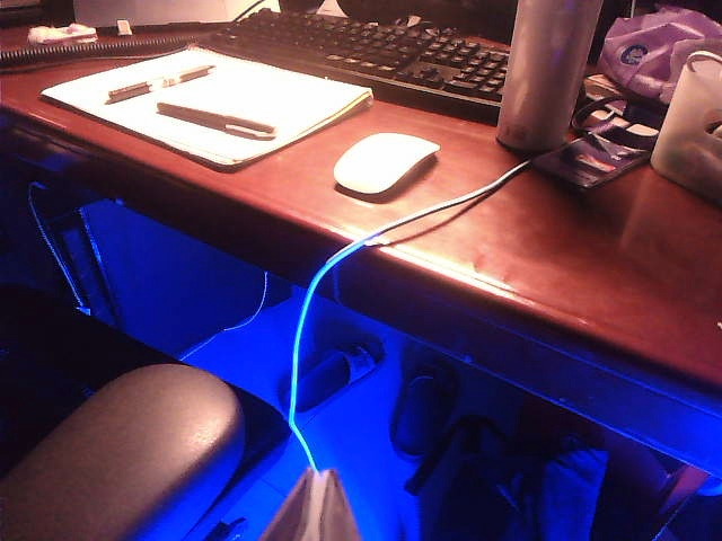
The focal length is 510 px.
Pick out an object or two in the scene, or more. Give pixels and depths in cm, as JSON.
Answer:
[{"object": "mouse", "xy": [386, 163], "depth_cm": 42.4}, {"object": "notepad", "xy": [216, 102], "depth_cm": 54.2}]

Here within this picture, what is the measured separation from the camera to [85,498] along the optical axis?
255 mm

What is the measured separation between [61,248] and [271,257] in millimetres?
793

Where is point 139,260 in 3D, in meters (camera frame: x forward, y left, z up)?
(1.124, 0.506, 0.024)

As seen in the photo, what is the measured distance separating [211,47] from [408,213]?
1.581 feet

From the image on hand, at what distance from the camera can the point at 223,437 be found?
303 mm

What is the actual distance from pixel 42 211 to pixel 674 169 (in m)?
0.995

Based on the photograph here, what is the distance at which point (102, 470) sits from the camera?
0.268m

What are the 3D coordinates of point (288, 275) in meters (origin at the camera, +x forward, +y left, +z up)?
(0.399, 0.064, -0.003)

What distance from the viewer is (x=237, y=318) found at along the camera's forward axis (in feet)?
4.720

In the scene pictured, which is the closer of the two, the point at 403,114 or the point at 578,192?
the point at 578,192

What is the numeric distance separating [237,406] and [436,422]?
85.5 centimetres

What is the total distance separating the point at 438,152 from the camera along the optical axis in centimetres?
46.8

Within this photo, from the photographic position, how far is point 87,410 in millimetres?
301

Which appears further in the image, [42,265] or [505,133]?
[42,265]

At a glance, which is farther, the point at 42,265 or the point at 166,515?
the point at 42,265

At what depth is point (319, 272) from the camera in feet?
1.168

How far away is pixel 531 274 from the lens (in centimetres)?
32.5
